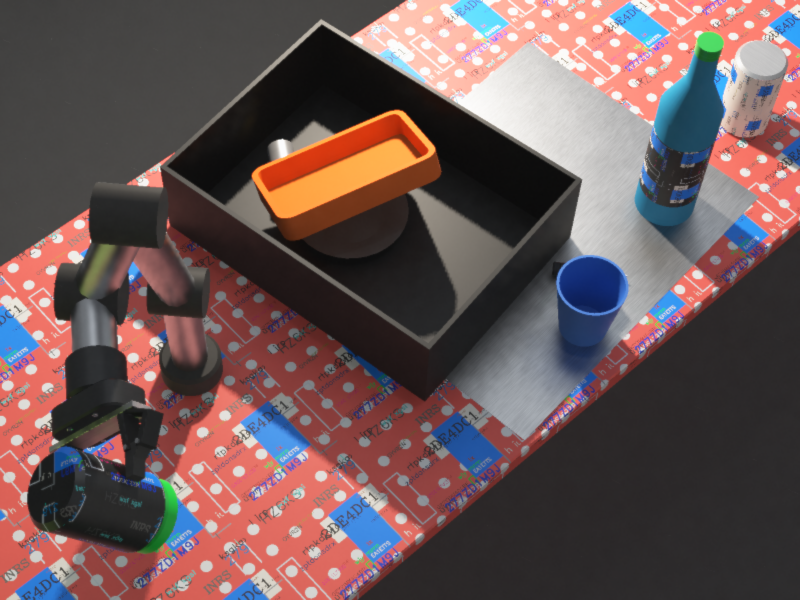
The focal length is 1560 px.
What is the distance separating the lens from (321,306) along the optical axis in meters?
1.823

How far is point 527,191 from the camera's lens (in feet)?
6.343

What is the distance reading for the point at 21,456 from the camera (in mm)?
1770

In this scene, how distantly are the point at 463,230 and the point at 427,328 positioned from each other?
151 millimetres

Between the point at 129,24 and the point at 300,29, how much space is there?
12.93 inches

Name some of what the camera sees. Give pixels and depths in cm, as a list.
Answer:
- tray (346,174): 190.1 cm
- can (753,88): 196.0 cm

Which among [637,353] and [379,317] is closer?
[379,317]

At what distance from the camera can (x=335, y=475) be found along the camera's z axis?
5.801ft

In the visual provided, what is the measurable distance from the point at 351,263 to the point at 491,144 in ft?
0.738

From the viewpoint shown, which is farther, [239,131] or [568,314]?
[239,131]

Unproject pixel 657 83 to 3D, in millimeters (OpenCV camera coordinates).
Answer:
(344, -290, 2091)

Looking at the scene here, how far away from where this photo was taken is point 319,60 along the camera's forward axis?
6.635 ft

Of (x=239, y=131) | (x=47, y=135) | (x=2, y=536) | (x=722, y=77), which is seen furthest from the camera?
(x=47, y=135)

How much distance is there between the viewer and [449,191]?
198.1cm

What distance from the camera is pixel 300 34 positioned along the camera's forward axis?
3002mm

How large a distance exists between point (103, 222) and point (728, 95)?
3.141 feet

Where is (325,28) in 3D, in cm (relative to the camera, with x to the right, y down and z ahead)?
(-9.4, -34.3, 197.3)

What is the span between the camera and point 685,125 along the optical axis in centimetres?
180.4
